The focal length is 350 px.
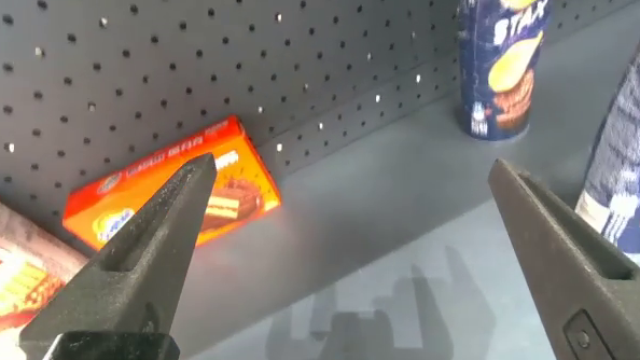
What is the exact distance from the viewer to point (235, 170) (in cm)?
33.2

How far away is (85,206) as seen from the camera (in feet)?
1.008

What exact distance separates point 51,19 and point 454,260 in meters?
0.350

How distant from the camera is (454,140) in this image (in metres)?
0.382

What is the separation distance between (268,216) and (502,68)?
0.259 meters

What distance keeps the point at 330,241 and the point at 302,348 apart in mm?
99

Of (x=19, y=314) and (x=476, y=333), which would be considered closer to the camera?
(x=476, y=333)

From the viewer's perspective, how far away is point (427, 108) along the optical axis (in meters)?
0.428

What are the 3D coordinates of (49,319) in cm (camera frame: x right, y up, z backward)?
(-5.2, -2.7, -6.7)

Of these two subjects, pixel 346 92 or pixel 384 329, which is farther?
pixel 346 92

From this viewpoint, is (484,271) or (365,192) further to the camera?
(365,192)

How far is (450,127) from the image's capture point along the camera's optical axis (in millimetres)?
396

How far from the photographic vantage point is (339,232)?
342mm

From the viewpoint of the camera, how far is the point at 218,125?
33.4cm

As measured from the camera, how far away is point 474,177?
0.341 m

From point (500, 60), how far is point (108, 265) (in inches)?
12.25

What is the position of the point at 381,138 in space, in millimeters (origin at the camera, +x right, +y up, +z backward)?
(73, 48, -413)
